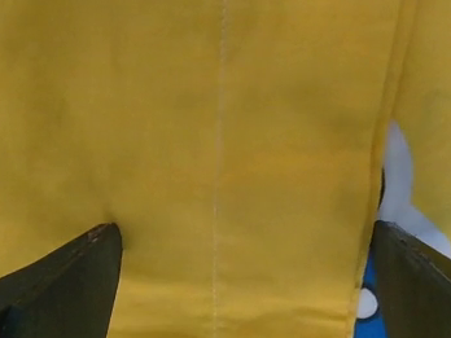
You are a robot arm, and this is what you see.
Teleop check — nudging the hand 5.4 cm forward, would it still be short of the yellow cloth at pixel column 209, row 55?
No.
